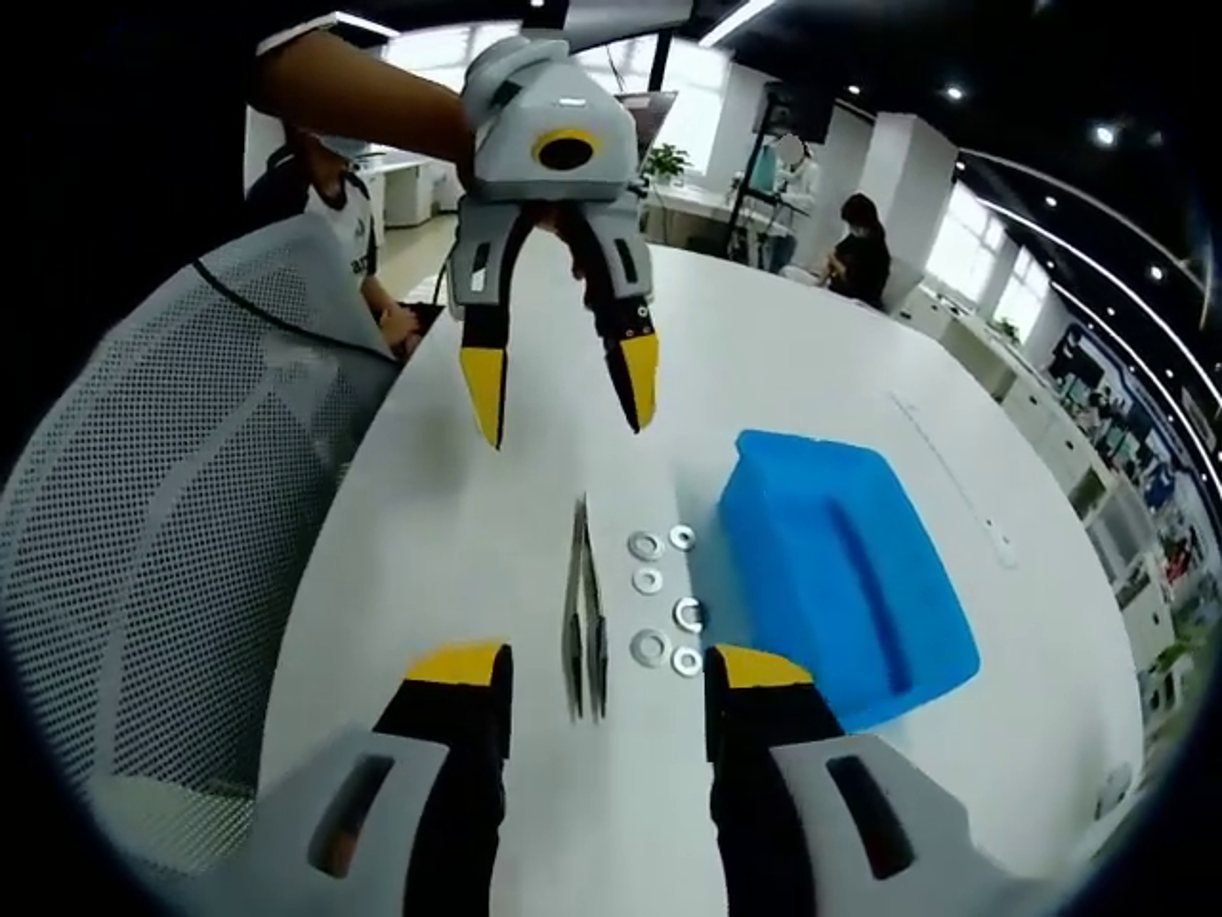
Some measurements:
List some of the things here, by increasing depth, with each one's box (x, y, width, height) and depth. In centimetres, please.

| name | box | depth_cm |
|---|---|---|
| metal tweezers | [563, 497, 44, 221] | 16.9 |
| metal washer | [670, 646, 33, 32] | 17.5 |
| metal washer | [672, 596, 33, 38] | 19.4 |
| metal washer | [632, 567, 31, 29] | 20.5 |
| metal washer | [628, 531, 36, 31] | 22.0 |
| blue plastic bin | [720, 430, 260, 302] | 22.3 |
| metal washer | [668, 523, 27, 29] | 22.7 |
| gray mesh chair | [882, 258, 42, 57] | 166.7 |
| green potted plant | [643, 143, 48, 40] | 246.4 |

